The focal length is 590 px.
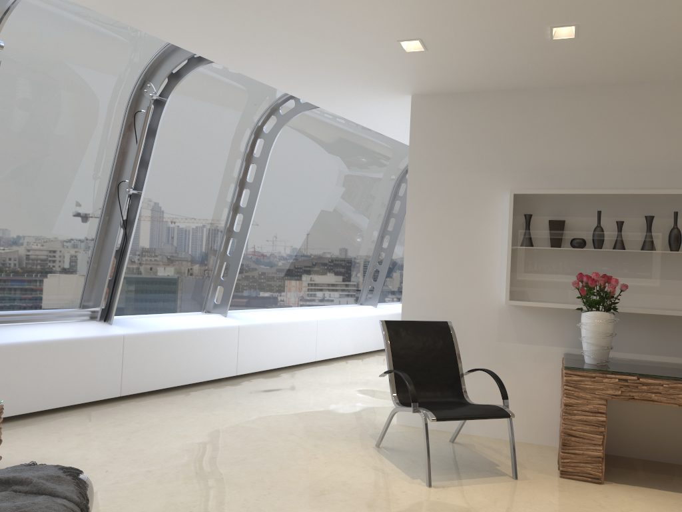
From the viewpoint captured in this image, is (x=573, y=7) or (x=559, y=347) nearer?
(x=573, y=7)

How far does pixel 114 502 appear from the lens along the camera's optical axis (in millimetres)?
3250

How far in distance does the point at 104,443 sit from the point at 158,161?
279cm

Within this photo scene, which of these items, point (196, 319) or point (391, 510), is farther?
point (196, 319)

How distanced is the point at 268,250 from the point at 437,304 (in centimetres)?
312

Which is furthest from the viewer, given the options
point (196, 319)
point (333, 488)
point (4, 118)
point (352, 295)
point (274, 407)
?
point (352, 295)

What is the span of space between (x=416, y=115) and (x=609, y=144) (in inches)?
62.8

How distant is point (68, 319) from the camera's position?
17.7 ft

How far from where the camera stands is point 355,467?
4017mm

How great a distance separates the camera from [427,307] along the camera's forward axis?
16.8 feet

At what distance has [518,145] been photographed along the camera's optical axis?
16.1 ft

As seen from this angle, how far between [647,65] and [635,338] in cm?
203

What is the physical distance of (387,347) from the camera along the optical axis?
446 cm

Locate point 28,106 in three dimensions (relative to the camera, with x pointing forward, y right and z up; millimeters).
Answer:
(4700, -2488, 1190)

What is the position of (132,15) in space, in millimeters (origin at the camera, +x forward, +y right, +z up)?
(3789, -1339, 1544)

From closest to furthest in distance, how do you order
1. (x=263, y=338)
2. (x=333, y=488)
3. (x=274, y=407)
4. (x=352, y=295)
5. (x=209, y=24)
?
(x=333, y=488)
(x=209, y=24)
(x=274, y=407)
(x=263, y=338)
(x=352, y=295)

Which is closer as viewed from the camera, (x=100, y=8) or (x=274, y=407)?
(x=100, y=8)

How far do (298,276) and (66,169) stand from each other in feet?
12.4

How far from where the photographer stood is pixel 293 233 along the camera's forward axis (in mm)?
7909

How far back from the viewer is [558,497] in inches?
143

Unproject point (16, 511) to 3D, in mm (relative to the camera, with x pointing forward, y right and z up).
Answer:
(1995, -1097, -861)

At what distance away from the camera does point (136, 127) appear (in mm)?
5370

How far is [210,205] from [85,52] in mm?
2165
